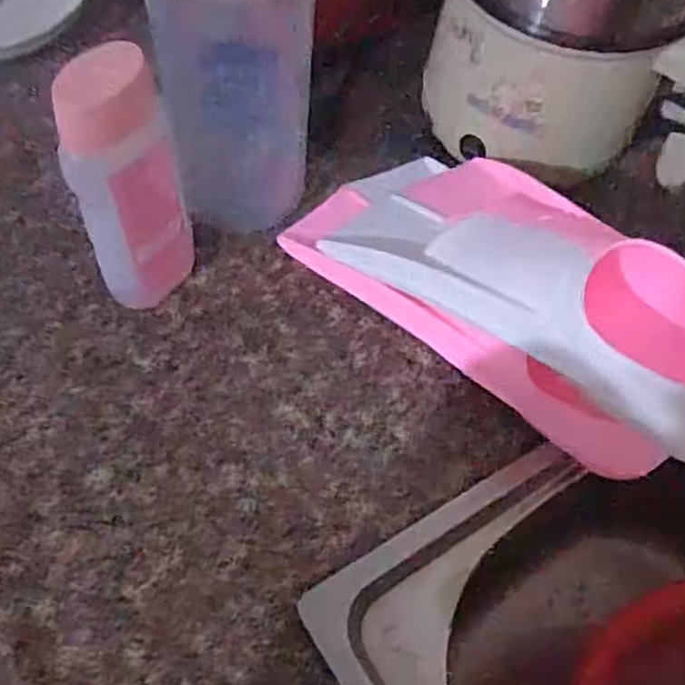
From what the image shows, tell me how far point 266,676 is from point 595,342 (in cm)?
23.5

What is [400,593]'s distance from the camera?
37.3 cm

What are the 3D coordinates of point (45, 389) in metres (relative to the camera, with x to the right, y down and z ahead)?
(-0.182, 0.029, 0.417)

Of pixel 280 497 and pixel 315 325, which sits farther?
pixel 315 325

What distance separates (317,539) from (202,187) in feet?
0.792

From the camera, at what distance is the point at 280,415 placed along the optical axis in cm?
42.0

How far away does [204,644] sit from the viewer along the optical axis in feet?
1.139

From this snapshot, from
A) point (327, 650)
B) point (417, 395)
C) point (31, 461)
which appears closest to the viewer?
point (327, 650)

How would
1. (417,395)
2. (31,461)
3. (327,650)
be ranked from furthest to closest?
(417,395) → (31,461) → (327,650)

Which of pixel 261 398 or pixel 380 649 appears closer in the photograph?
pixel 380 649

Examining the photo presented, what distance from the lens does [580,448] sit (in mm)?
417

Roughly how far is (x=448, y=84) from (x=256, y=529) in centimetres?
34.2

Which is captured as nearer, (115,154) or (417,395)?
(115,154)

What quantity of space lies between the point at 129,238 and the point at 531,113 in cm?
27.8

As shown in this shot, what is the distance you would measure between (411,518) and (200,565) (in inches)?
4.78

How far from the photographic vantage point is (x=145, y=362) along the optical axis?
43.7 cm

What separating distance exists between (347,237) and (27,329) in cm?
21.9

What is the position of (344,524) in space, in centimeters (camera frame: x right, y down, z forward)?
(0.1, 10.4, 38.6)

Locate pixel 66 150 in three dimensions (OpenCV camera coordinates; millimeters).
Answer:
(-134, -93, 339)

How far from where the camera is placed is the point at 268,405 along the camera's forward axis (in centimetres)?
42.4

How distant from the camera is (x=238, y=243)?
1.612ft

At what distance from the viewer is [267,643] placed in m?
0.350

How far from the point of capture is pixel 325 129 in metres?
0.526
